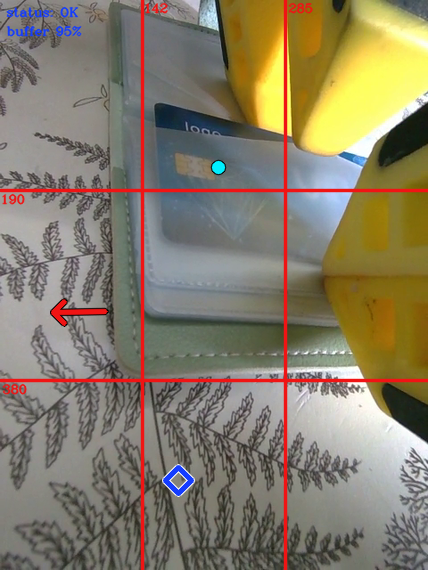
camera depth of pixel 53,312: 7.2cm
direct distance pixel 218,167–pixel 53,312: 6.2cm
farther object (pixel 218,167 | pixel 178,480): pixel 218,167
